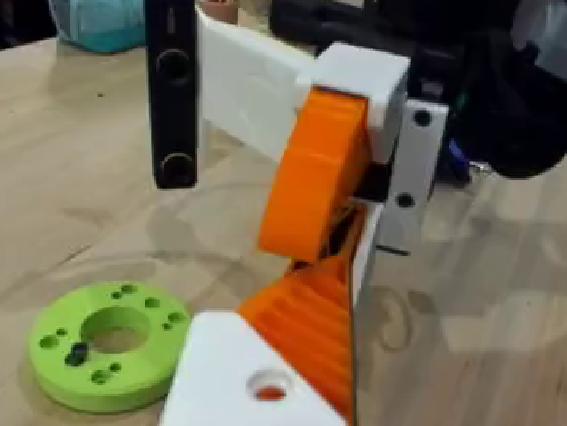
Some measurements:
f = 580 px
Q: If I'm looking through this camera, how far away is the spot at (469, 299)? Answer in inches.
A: around 16.5 in
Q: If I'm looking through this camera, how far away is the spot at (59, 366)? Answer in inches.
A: around 12.0 in
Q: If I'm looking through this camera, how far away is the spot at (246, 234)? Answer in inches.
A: around 17.9 in
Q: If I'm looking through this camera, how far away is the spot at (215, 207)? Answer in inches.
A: around 18.9 in
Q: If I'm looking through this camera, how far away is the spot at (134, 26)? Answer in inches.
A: around 28.2 in
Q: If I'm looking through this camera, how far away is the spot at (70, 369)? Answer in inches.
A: around 12.0 in
